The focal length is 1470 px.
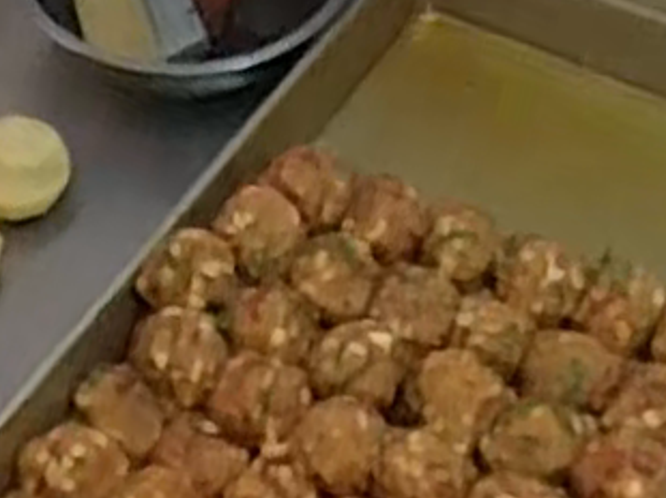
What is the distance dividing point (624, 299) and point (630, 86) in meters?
0.207

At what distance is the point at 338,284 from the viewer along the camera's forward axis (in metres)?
0.725

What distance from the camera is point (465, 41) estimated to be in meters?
0.927

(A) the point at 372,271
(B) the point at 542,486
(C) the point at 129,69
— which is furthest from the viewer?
(C) the point at 129,69

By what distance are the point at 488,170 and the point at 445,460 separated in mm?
308

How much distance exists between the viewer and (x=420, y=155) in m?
0.930

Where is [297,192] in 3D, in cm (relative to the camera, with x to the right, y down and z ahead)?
(-1.8, -2.9, 75.1)

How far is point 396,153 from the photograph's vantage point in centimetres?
93.3

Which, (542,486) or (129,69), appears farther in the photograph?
(129,69)

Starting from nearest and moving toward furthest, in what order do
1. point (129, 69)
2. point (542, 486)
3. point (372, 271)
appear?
point (542, 486) → point (372, 271) → point (129, 69)

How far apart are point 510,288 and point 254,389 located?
145mm

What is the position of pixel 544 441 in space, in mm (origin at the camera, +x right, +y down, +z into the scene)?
(94, 85, 660)

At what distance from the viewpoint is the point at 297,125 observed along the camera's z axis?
833mm

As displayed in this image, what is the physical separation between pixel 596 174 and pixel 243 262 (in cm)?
26.9

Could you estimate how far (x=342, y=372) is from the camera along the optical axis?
27.00 inches

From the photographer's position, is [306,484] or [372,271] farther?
[372,271]

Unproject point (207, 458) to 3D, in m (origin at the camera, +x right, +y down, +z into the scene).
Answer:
(-0.058, 0.097, 0.675)

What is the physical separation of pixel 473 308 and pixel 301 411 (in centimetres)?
11.0

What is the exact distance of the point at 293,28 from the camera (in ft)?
2.850

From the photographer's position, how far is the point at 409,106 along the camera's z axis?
931 millimetres

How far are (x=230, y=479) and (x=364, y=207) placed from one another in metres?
0.168

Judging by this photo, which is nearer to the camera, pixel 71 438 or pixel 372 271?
pixel 71 438

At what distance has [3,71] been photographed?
0.898m
